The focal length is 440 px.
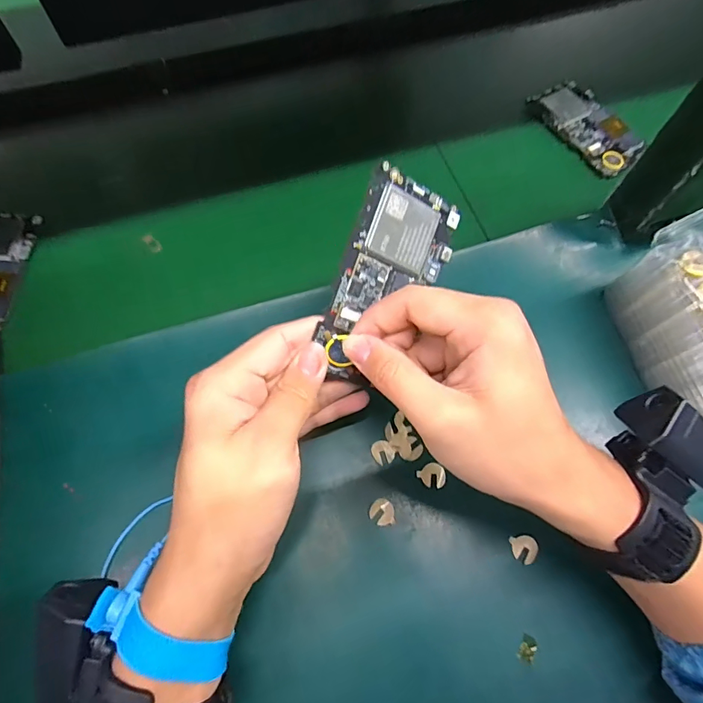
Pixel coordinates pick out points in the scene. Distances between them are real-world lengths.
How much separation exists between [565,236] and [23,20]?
0.67 m

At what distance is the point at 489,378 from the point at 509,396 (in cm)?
1.3

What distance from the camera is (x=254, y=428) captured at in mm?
212

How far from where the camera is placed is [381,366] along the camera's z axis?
228 mm

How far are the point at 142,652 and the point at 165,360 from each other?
212 mm

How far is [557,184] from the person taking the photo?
42.9cm

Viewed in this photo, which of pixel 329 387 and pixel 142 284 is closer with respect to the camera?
pixel 329 387

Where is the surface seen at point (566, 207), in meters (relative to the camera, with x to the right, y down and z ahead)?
(0.199, -0.133, 0.409)

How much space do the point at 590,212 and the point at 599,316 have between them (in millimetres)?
97

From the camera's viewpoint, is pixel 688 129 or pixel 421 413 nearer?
pixel 421 413

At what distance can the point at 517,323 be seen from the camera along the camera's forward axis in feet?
0.67

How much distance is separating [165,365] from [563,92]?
19.18 inches

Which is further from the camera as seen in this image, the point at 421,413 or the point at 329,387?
the point at 329,387

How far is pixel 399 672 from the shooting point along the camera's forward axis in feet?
0.96

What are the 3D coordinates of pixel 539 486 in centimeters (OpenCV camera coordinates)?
(8.8, 6.3, 20.8)

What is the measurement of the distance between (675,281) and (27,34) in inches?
29.21

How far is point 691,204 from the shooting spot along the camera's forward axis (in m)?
0.33

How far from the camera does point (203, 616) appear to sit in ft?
0.65

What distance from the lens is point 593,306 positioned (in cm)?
38.0

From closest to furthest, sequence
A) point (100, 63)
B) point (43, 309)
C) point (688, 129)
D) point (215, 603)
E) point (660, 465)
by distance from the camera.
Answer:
point (215, 603) → point (660, 465) → point (688, 129) → point (43, 309) → point (100, 63)

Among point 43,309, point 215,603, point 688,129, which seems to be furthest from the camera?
point 43,309

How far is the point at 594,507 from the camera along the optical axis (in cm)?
21.0

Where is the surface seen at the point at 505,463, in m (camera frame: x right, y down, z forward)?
(0.072, 0.053, 0.207)
